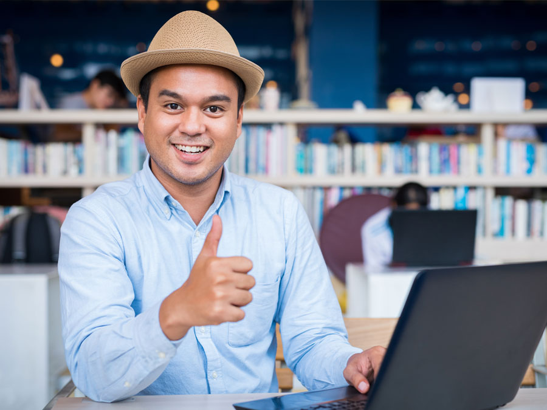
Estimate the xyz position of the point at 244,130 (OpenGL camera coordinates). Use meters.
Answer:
(-0.19, 0.49, -3.70)

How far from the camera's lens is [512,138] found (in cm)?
425

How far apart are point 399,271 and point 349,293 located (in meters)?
0.46

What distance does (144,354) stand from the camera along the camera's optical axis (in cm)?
84

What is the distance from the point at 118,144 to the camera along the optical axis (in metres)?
3.64

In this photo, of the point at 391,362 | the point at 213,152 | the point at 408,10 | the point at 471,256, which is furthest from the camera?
the point at 408,10

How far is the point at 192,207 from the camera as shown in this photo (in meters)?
1.29

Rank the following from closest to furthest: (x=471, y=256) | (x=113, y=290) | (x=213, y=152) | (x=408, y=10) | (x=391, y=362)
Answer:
1. (x=391, y=362)
2. (x=113, y=290)
3. (x=213, y=152)
4. (x=471, y=256)
5. (x=408, y=10)

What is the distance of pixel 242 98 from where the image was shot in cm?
140

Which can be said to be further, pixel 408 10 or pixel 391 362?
pixel 408 10

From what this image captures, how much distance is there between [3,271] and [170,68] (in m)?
1.80

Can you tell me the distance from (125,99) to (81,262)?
3263mm

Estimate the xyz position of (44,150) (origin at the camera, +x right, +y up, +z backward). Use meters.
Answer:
(-1.49, 0.36, -3.66)

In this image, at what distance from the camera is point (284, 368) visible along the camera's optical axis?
1.46m

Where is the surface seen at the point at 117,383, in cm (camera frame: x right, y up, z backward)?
(-24, -27, -86)

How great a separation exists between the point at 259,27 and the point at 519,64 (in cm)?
326

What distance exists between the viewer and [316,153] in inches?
149

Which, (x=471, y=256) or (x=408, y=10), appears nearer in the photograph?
(x=471, y=256)

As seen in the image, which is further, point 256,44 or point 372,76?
point 256,44

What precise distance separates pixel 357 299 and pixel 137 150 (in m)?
1.70

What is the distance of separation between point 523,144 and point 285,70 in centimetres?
381

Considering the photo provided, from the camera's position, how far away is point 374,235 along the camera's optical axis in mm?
3461

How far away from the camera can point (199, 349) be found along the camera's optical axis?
3.77ft
